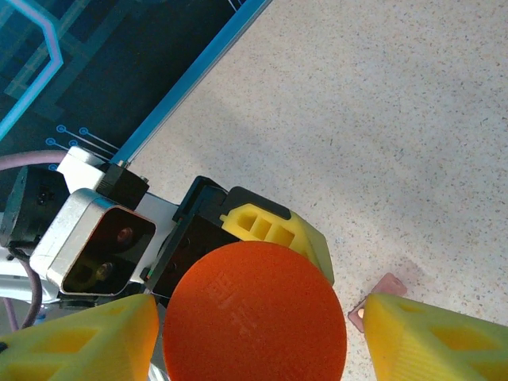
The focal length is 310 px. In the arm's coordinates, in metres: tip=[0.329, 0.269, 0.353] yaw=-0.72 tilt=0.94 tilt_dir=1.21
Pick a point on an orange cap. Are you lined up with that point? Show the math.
Orange cap: at (255, 313)
Where the gripper would land if lowered straight down: (259, 309)
Gap right in the image ≈ 0.003 m
Gap up in the image ≈ -0.001 m
Image right, in the arm's axes = (cos(yaw), sin(yaw)) = (cos(-0.72), sin(-0.72)) = (0.752, -0.659)
Image up, in the arm's axes = (-sin(yaw), cos(yaw)) = (0.659, 0.752)
Move = gap right × image right + gap up × image up = 0.003 × (0.752, -0.659) + (-0.001) × (0.659, 0.752) = (0.002, -0.003) m
Goal = tip + move = (0.329, 0.269) + (0.002, -0.003) = (0.331, 0.266) m
Length of the move = √(0.002² + (-0.003)²) = 0.004 m
Lined up (within 0.02 m)? 0.004 < 0.02, so yes
